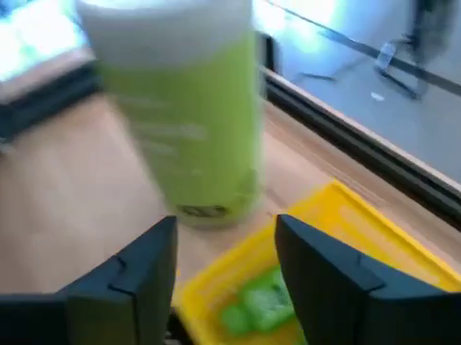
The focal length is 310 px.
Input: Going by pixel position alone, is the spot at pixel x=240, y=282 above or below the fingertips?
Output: Below.
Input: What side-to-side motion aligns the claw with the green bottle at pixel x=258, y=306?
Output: 2.5 cm right.
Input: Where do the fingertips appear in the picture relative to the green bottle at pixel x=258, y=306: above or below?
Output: Above.
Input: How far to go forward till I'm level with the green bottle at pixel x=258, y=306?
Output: 6.1 cm.
